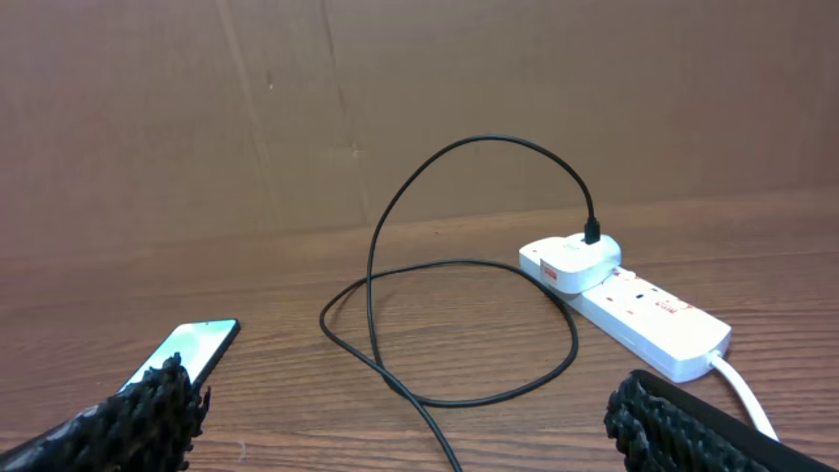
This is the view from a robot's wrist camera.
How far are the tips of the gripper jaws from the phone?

414 mm

